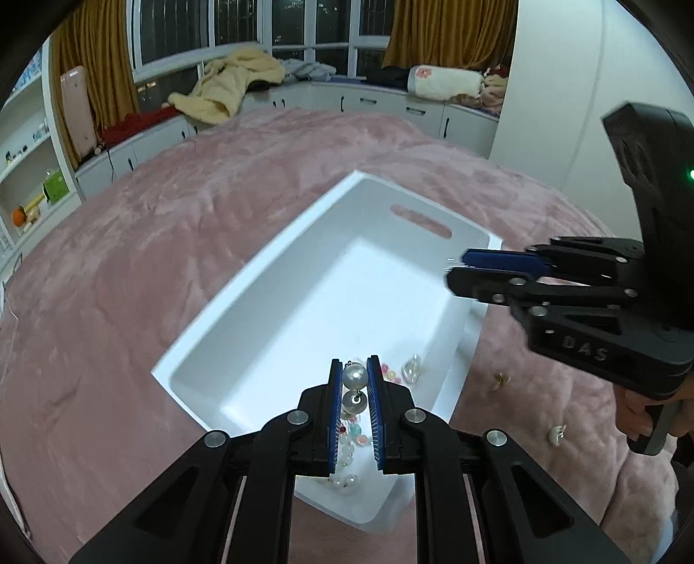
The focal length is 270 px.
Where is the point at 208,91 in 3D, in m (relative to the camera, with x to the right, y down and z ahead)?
(-0.935, -1.371, 1.166)

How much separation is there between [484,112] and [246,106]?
1.46 m

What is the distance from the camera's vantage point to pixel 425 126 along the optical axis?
4.524ft

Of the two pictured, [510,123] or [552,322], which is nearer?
[552,322]

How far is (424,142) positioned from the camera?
650 millimetres

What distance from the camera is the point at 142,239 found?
0.33 metres

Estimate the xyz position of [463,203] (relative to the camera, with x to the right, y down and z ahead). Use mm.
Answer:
(217, -184, 457)

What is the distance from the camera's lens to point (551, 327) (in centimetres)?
8.0

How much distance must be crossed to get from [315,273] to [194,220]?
0.750ft

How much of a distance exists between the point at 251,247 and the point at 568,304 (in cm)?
35.2

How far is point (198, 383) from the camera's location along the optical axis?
0.18 meters

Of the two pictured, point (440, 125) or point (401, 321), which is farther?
point (440, 125)

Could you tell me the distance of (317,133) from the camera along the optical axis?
0.52 meters

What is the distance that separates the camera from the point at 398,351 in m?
0.28

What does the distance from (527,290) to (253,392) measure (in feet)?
0.80

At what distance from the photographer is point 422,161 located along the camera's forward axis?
1.782 ft

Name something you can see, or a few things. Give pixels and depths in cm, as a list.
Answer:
- white tray (269, 277): 21.4 cm
- pearl drop earring (355, 376): 10.9 cm
